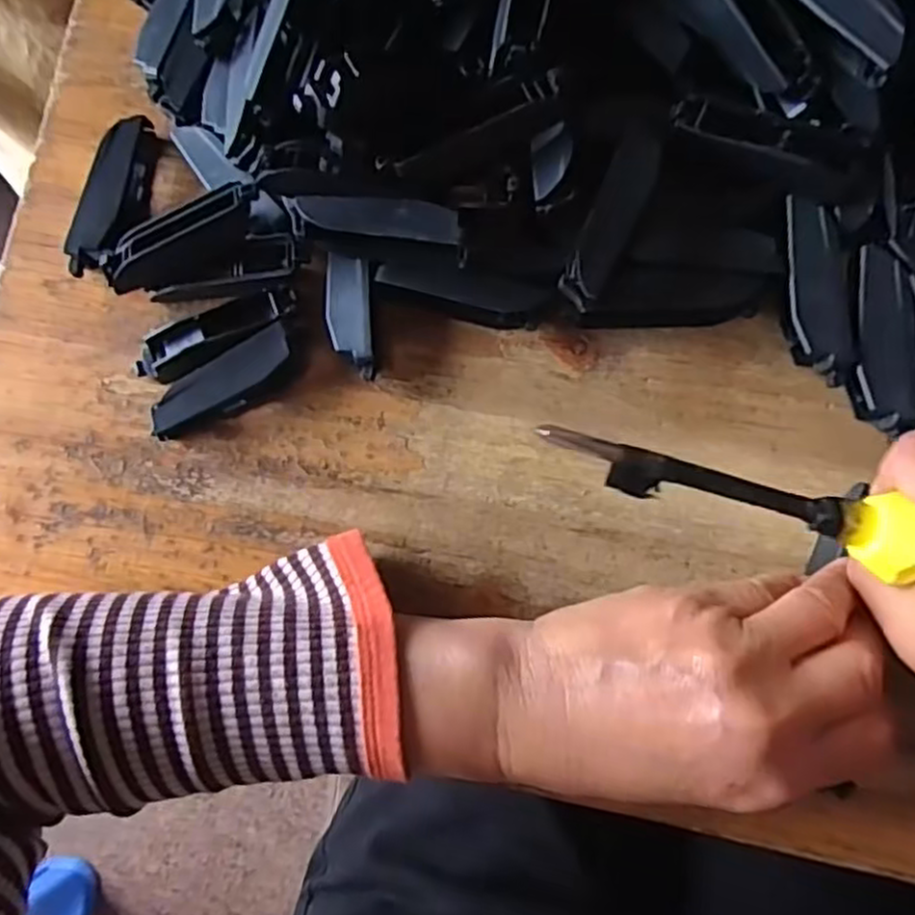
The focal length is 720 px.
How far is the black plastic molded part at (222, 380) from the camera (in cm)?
29.6
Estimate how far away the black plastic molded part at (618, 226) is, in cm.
26.7
